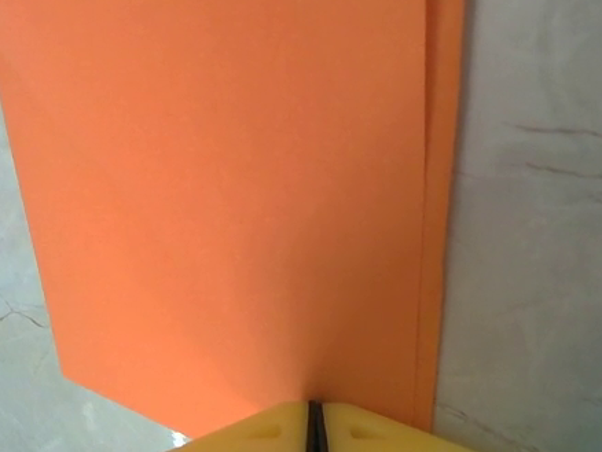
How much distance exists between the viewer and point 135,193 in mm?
99

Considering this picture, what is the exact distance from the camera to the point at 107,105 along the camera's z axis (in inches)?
3.75

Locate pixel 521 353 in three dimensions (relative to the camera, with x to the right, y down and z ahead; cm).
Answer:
(2.9, 1.7, 6.9)

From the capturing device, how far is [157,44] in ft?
0.277

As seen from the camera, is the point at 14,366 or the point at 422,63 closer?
the point at 422,63

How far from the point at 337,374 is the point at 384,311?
1.6 centimetres

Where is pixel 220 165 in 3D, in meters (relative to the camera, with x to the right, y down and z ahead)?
(-0.013, -0.010, 0.086)

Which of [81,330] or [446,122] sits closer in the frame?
[446,122]

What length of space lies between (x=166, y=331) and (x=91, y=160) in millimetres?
36

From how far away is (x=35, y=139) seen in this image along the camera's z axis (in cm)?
11.0

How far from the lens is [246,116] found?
3.14 inches

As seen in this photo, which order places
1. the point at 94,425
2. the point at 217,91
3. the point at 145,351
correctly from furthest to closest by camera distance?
the point at 94,425 > the point at 145,351 > the point at 217,91

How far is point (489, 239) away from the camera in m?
0.066

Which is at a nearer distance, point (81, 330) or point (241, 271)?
point (241, 271)

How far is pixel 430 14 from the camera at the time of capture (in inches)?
2.41

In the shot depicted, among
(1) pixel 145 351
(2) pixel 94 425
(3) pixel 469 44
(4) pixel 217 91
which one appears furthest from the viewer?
(2) pixel 94 425

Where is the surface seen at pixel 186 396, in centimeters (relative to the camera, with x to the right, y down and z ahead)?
(-2.4, 3.5, 11.2)

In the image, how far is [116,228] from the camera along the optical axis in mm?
106

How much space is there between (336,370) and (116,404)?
0.068 meters

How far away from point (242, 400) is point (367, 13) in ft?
0.237

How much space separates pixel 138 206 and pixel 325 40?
50mm

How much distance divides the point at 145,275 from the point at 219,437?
0.041 metres

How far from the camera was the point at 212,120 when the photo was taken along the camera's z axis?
3.29 inches
